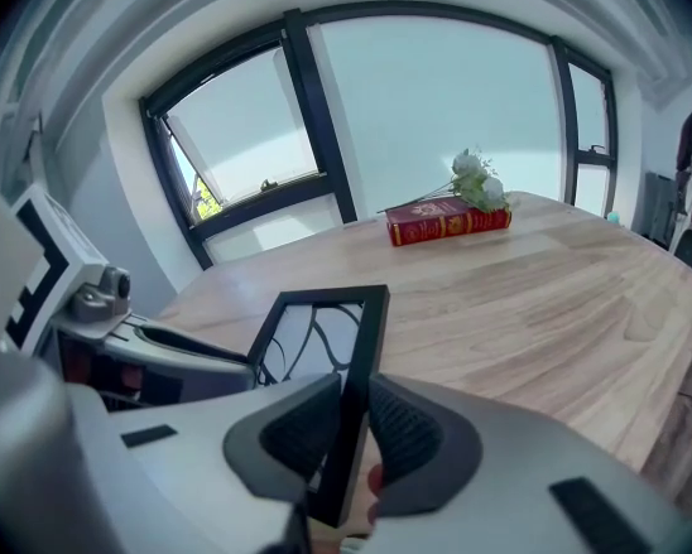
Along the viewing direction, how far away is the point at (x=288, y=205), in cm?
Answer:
90.8 centimetres
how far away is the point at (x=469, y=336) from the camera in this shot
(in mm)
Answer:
172 millimetres
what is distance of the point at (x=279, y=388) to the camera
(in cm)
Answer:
8.0 centimetres
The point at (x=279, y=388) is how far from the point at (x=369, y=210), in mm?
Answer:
1021 millimetres
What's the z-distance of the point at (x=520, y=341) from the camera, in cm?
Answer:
14.3 centimetres
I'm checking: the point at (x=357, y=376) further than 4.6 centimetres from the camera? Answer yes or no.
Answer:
Yes
